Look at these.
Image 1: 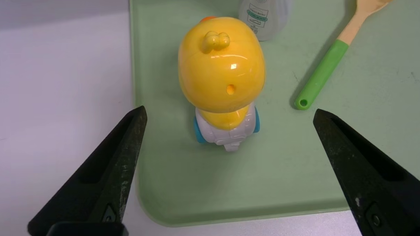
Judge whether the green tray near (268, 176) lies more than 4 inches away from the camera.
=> Yep
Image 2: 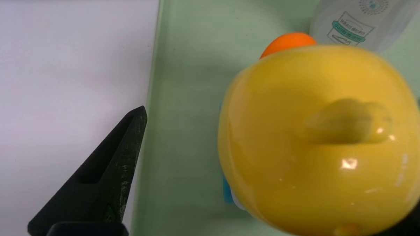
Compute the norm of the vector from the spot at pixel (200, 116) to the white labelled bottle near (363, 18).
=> About 4.3 inches
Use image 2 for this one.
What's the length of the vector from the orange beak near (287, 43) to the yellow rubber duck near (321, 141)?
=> About 1.5 inches
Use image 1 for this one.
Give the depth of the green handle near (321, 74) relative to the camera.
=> About 8.2 inches
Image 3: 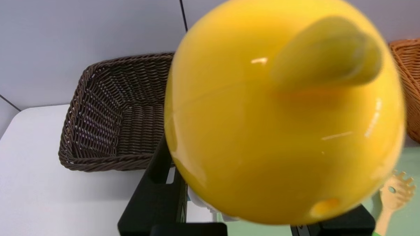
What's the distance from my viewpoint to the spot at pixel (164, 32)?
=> About 14.2 inches
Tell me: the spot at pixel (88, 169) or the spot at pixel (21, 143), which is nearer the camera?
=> The spot at pixel (88, 169)
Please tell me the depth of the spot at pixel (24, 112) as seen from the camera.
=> About 19.8 inches
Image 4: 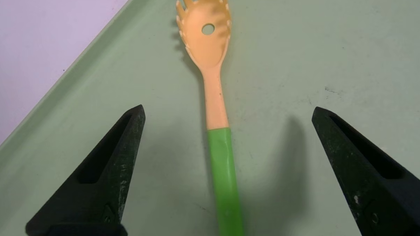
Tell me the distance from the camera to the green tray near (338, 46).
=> About 5.7 inches
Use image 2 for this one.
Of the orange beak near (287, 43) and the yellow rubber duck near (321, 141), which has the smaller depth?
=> The yellow rubber duck
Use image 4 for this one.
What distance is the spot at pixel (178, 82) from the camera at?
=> About 6.5 inches
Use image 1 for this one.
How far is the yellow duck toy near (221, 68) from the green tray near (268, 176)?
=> About 5.2 inches
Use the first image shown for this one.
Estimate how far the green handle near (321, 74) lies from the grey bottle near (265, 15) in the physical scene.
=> About 3.0 inches
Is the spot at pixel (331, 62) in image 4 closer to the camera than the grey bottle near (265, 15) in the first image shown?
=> Yep
